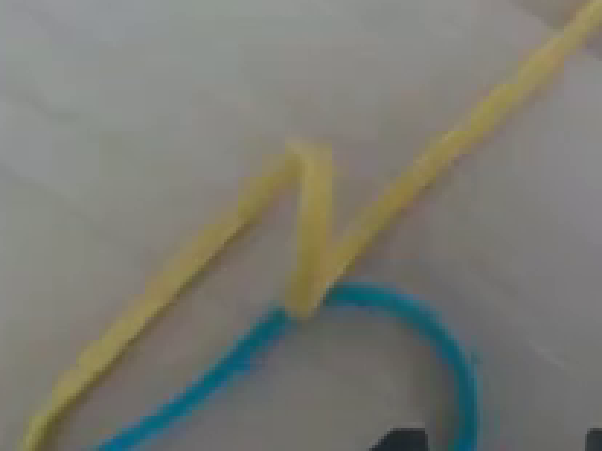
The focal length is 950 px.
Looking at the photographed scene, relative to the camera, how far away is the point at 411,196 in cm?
10.8

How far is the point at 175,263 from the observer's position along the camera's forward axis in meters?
0.11

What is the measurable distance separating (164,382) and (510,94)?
0.05m

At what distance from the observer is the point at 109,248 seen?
111mm

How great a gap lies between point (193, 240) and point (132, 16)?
25 millimetres

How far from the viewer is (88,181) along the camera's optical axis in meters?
0.11

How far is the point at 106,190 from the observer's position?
11.0cm

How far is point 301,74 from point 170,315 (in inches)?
1.22

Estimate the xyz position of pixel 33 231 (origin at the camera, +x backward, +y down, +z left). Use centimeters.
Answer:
(-11.1, 0.1, 3.0)

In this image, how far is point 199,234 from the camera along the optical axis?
11.0 centimetres

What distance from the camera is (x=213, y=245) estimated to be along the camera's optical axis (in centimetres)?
11.0

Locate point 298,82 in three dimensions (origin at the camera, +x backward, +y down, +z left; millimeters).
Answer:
(-108, -16, 0)

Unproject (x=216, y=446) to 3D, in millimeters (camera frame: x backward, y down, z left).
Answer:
(-110, 26, 10)

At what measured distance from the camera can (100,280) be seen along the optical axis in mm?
111

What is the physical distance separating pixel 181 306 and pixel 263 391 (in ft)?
0.04

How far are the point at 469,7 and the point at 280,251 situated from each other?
0.03 m

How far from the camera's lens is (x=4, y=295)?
112 mm
